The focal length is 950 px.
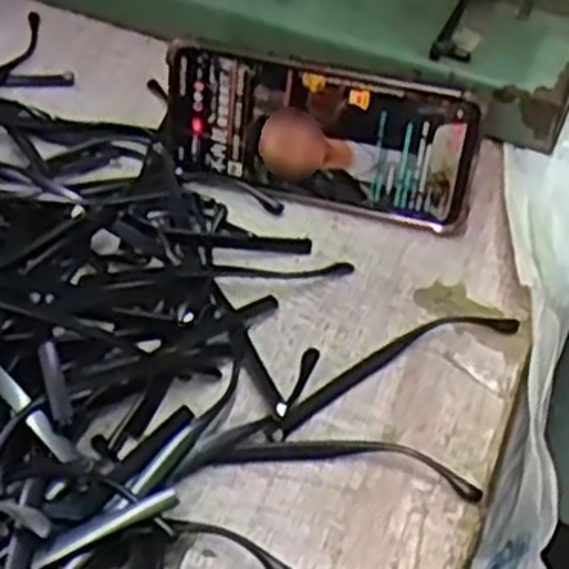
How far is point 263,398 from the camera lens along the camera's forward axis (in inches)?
17.31

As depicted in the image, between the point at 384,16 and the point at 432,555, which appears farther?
the point at 384,16

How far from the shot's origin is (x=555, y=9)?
21.92 inches

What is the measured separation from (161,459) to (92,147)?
0.662 feet

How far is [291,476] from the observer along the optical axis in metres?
0.422

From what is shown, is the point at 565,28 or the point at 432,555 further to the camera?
the point at 565,28

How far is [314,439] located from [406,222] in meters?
0.140

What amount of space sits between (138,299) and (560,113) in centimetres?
25.1

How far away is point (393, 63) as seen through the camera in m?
0.546

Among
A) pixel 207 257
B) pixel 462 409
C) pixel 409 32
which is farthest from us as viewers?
pixel 409 32

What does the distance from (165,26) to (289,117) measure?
0.496ft

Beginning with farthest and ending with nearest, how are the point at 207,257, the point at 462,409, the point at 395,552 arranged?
1. the point at 207,257
2. the point at 462,409
3. the point at 395,552

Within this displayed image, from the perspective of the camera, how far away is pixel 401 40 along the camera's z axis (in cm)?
54.5

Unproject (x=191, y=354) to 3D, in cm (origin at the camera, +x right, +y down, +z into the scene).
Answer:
(-4.3, 3.3, 45.0)

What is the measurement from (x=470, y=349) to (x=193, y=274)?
14.2 cm

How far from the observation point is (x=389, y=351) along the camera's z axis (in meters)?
0.464

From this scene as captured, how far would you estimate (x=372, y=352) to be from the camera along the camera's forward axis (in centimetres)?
46.4

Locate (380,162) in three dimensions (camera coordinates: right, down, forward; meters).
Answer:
(0.050, -0.063, 0.493)

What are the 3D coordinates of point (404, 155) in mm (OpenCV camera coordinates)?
(62, -67, 489)

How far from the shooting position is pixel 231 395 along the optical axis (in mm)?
451

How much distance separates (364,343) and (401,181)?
0.090 metres

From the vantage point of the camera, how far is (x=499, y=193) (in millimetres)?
523
